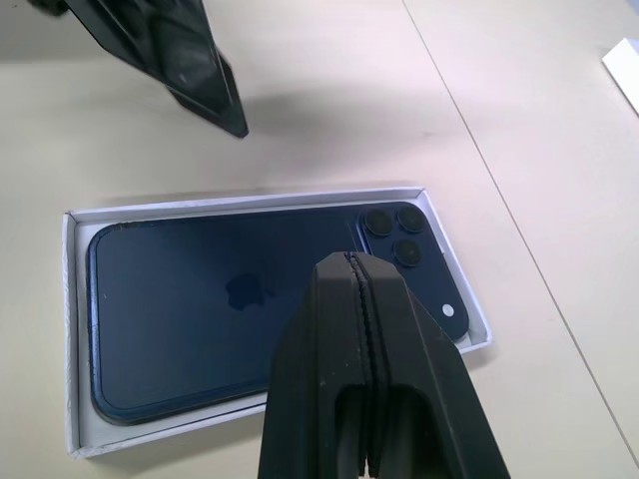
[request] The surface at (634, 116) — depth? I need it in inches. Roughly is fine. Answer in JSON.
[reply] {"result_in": 14}
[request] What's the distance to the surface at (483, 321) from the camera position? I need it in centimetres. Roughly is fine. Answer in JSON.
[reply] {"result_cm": 21}
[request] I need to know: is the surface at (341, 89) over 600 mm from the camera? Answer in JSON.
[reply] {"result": false}
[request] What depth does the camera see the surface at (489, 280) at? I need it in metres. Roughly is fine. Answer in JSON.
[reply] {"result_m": 0.22}
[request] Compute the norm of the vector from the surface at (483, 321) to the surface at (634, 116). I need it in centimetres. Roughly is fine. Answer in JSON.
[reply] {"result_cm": 30}
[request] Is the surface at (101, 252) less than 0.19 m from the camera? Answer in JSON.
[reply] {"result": true}
